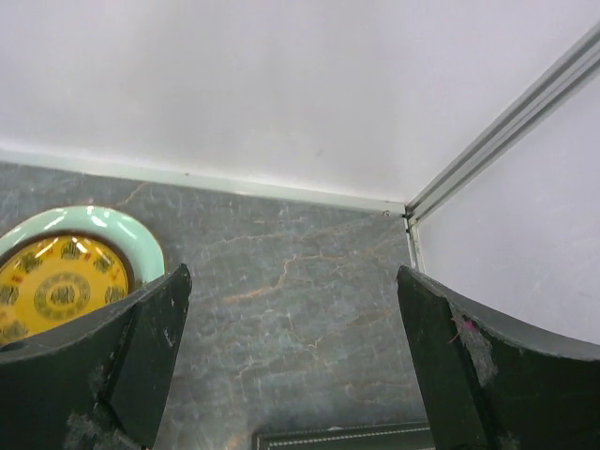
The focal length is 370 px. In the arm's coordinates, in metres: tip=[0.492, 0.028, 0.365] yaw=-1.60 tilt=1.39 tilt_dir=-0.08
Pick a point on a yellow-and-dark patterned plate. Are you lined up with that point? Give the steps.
Yellow-and-dark patterned plate: pixel (63, 276)
Where the gripper would land if lowered straight down: (219, 381)
Error right in the picture ≈ -0.192 m
Error up in the picture ≈ 0.103 m
Picture right, in the arm's axes = (cos(yaw), sin(yaw)) = (cos(-1.60), sin(-1.60)) = (-0.029, -1.000)
Picture up, in the arm's axes = (-sin(yaw), cos(yaw)) = (1.000, -0.029)
Move = error right × picture right + error up × picture up = -0.192 × (-0.029, -1.000) + 0.103 × (1.000, -0.029) = (0.109, 0.189) m
New position = tip + move = (0.492, 0.028) + (0.109, 0.189) = (0.601, 0.217) m
Distance to move = √(0.109² + 0.189²) = 0.218 m
Lined up (within 0.02 m)? 0.218 ≥ 0.02, so no
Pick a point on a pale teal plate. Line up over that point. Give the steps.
Pale teal plate: pixel (109, 224)
Where the gripper would land if lowered straight down: (219, 381)
Error right in the picture ≈ -0.156 m
Error up in the picture ≈ 0.171 m
Picture right, in the arm's axes = (cos(yaw), sin(yaw)) = (cos(-1.60), sin(-1.60)) = (-0.029, -1.000)
Picture up, in the arm's axes = (-sin(yaw), cos(yaw)) = (1.000, -0.029)
Move = error right × picture right + error up × picture up = -0.156 × (-0.029, -1.000) + 0.171 × (1.000, -0.029) = (0.176, 0.151) m
New position = tip + move = (0.492, 0.028) + (0.176, 0.151) = (0.668, 0.179) m
Distance to move = √(0.176² + 0.151²) = 0.232 m
Lined up before moving (within 0.02 m)? 0.232 ≥ 0.02, so no
